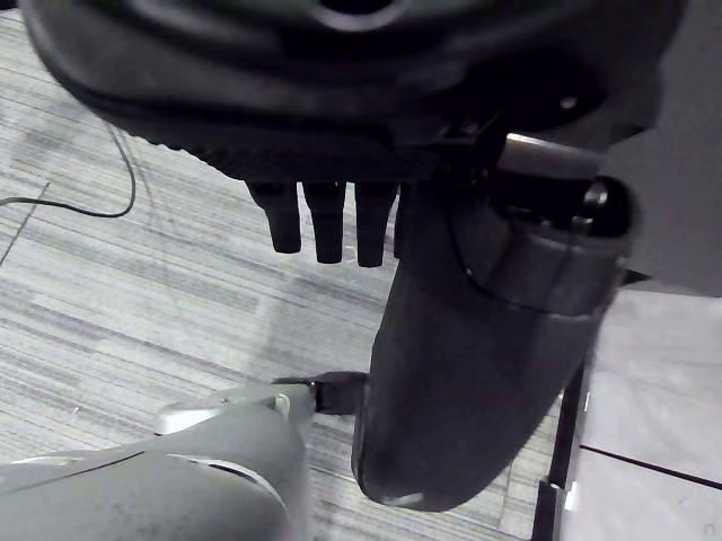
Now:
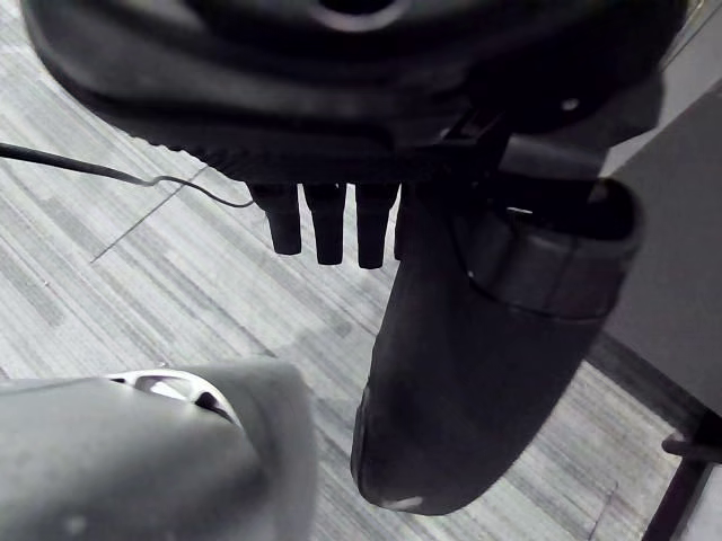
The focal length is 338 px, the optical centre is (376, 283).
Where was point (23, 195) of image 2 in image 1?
out of view
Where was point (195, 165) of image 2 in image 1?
[29, 196]
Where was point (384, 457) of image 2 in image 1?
on the gripper
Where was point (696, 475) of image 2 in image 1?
hidden
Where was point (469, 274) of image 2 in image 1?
on the gripper
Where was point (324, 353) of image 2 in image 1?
[239, 335]
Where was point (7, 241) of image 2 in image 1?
out of view
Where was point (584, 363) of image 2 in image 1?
hidden
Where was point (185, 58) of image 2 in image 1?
on the gripper
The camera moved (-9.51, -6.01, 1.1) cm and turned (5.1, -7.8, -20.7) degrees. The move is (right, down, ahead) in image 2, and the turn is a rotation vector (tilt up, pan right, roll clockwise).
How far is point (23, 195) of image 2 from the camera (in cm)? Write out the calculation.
Same point in image 1: out of view, so can't triangulate
Estimated depth ~ 70.6 cm
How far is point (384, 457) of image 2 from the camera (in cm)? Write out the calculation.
Same point in image 1: it moves with the camera, so can't triangulate
Estimated depth ~ 9.3 cm
